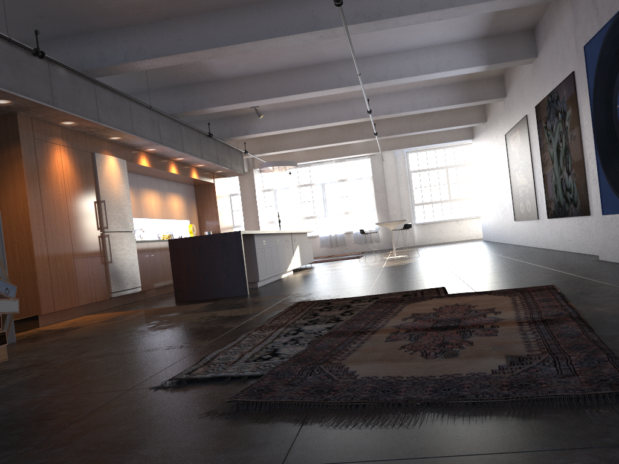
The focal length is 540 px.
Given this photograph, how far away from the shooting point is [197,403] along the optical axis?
2487 millimetres

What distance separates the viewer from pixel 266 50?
9029 millimetres

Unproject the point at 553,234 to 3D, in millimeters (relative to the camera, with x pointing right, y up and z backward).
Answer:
(4059, 176, -9826)

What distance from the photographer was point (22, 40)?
24.8ft

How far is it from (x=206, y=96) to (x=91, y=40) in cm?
295

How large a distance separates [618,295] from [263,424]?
3.18m

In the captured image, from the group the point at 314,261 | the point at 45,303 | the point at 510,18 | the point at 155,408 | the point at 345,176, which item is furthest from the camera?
the point at 345,176

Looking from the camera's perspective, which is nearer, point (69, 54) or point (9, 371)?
point (9, 371)

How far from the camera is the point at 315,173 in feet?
70.9

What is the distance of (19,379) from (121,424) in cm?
174

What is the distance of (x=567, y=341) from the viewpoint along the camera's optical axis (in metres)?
2.73

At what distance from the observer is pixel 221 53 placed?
7.56 metres

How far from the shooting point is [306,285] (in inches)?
331

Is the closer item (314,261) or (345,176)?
(314,261)

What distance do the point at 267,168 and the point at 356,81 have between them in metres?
4.47

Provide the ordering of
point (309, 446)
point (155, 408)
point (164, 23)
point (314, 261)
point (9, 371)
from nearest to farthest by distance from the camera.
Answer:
point (309, 446) < point (155, 408) < point (9, 371) < point (164, 23) < point (314, 261)

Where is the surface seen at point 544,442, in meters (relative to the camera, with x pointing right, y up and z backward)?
(0.65, -0.60, -1.62)

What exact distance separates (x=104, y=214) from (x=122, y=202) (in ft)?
1.93

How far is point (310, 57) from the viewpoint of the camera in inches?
378

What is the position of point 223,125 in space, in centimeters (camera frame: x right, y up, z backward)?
(-270, 293, -1333)

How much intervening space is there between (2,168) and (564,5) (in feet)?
26.5

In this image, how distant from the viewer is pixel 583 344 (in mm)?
2618

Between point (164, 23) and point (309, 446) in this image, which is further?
point (164, 23)
